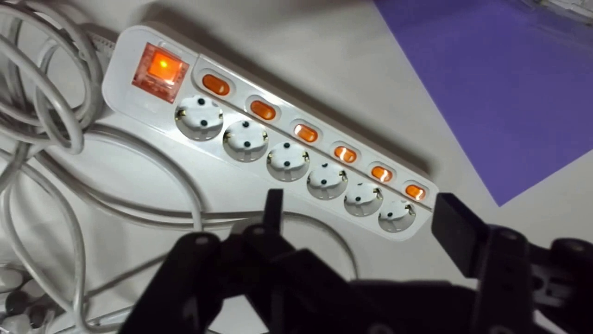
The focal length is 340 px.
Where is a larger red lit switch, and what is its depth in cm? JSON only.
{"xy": [162, 70], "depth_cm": 26.0}
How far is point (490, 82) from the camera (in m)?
0.326
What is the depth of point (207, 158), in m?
0.337
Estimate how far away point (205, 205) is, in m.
0.361
